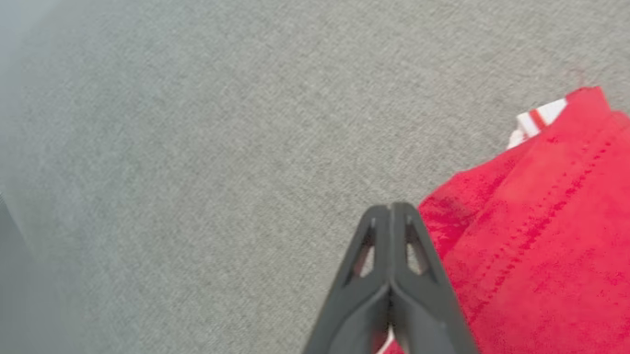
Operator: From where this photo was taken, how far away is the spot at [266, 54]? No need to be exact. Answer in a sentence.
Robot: Relative to the camera, the spot at [266, 54] sits at a depth of 26 cm.
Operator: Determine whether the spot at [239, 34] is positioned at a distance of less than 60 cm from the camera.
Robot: yep
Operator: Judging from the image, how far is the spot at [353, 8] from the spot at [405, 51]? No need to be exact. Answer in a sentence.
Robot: In the real scene, the spot at [353, 8] and the spot at [405, 51] are separated by 5 cm, point to point.
